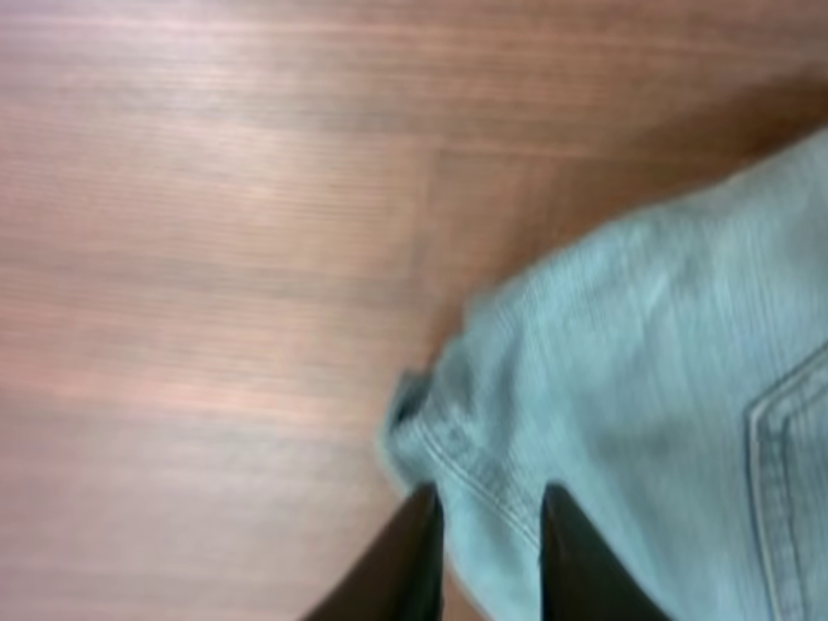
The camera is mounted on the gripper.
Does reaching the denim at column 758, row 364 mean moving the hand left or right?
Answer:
right
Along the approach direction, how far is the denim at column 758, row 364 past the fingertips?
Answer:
roughly 7.5 cm
